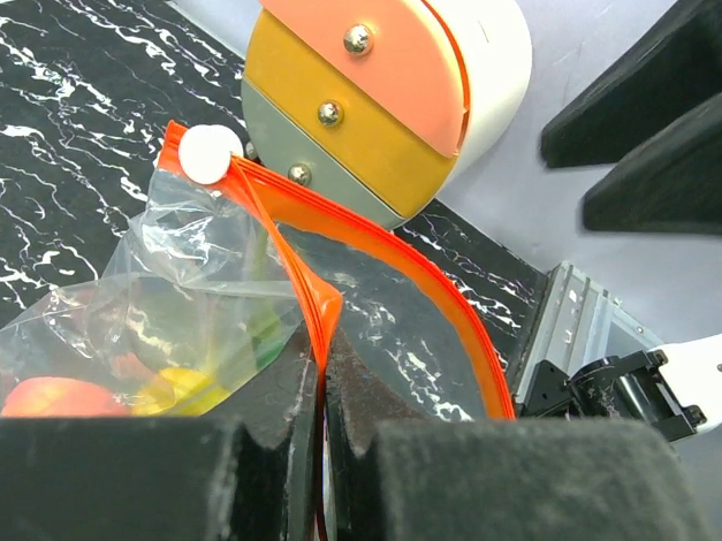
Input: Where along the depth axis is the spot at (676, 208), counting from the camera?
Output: 12.6cm
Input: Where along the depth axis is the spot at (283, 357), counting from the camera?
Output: 11.3cm
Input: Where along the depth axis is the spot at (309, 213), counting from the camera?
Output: 14.5cm
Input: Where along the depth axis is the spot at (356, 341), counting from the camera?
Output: 47.5cm
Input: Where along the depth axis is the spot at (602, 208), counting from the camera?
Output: 12.9cm
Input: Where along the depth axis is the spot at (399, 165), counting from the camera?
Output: 42.8cm
